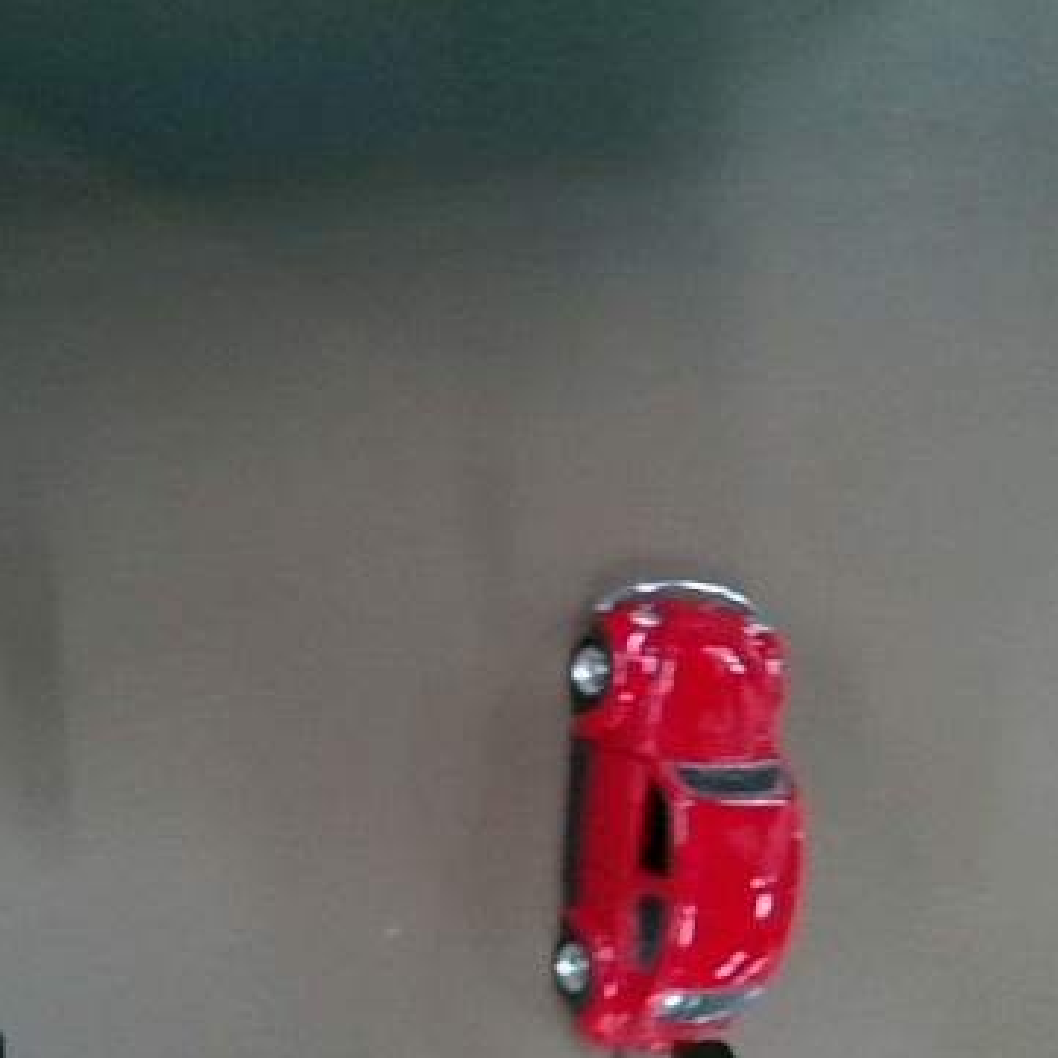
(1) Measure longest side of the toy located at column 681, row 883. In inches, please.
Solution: 3.8 inches
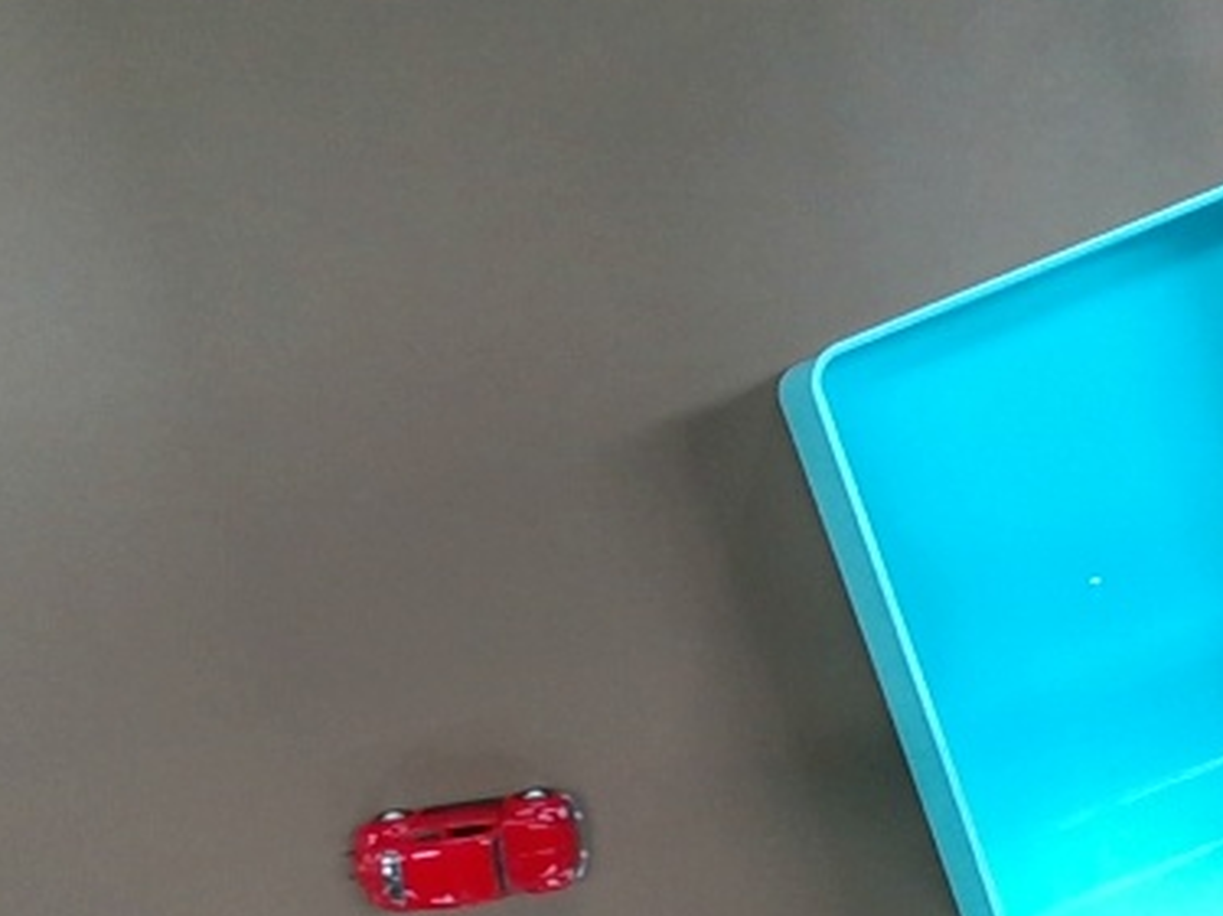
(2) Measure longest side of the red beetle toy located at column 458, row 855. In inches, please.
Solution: 3.6 inches
